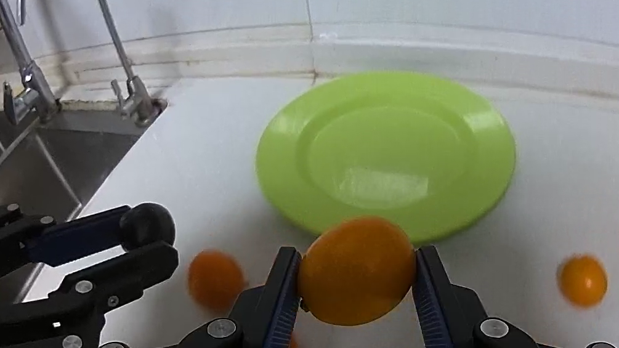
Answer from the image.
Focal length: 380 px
1.9 centimetres wide hole, the orange fruit at (356, 274) pass or not No.
Looking at this photo, what's the depth of the green plate at (417, 151)? About 32.4 centimetres.
I need to know which of the small orange at (582, 276) and the orange fruit at (356, 274) is farther from the camera. The small orange.
